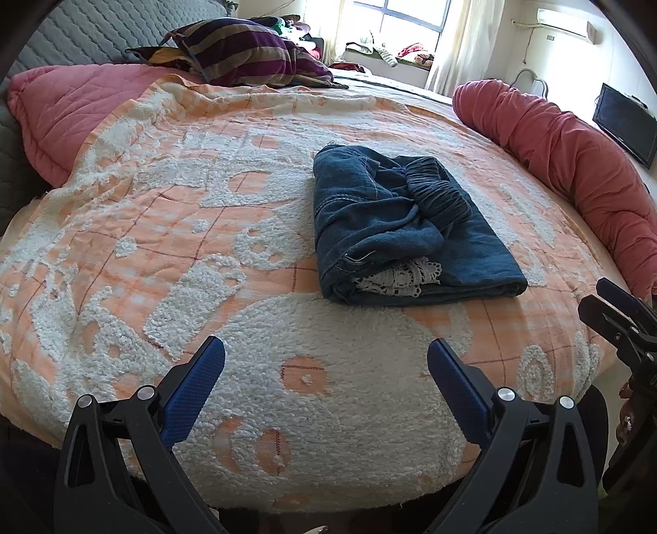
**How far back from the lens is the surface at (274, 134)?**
It's 14.4 in away.

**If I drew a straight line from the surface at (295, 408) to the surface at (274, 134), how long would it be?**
My estimate is 15.4 in.

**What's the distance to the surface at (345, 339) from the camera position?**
The camera is 6.0 in from the surface at (345, 339).

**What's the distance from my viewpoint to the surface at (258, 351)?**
Around 5.4 in.

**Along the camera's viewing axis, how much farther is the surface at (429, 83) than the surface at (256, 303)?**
It's 77.3 in deeper.

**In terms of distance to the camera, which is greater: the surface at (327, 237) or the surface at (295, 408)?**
I'd go with the surface at (327, 237).

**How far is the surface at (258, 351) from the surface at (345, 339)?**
It comes to 2.1 in.

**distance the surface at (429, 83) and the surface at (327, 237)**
About 123.4 in, straight-line.

